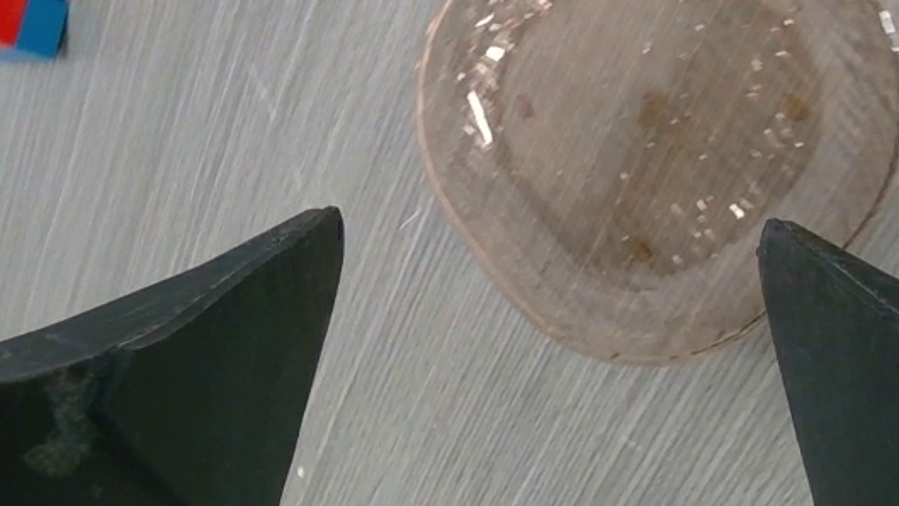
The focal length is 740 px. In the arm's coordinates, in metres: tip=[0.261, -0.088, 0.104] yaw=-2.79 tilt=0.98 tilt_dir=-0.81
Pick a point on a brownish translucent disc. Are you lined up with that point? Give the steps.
Brownish translucent disc: pixel (663, 99)
Spot straight below the gripper: (698, 202)
Error right in the picture ~ -0.012 m
Error up in the picture ~ 0.032 m
Picture right, in the arm's axes = (cos(yaw), sin(yaw)) = (cos(-2.79), sin(-2.79)) = (-0.939, -0.344)
Picture up, in the arm's axes = (-sin(yaw), cos(yaw)) = (0.344, -0.939)
Move = error right * picture right + error up * picture up = -0.012 * (-0.939, -0.344) + 0.032 * (0.344, -0.939) = (0.022, -0.026) m
Target = tip + move = (0.261, -0.088) + (0.022, -0.026) = (0.283, -0.114) m
Length of the move = sqrt(0.022**2 + (-0.026)**2) = 0.034 m
Lined up (within 0.02 m)? 0.034 >= 0.02, so no
